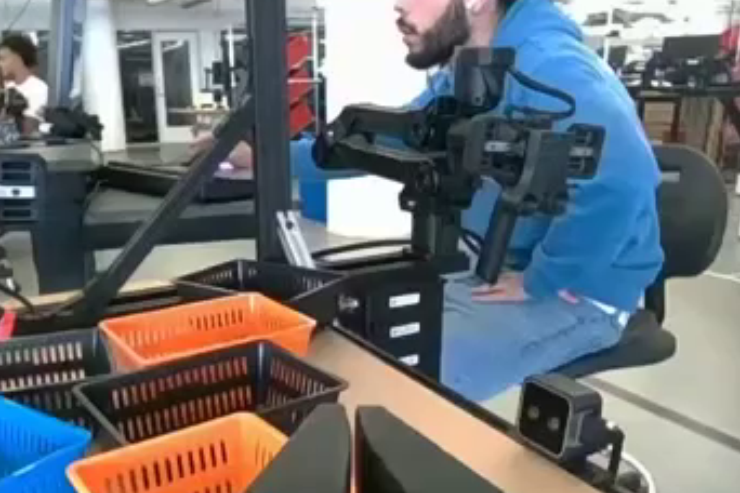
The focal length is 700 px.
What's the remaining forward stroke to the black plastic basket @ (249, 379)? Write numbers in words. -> Sixteen inches
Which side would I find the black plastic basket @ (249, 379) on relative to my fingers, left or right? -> Left
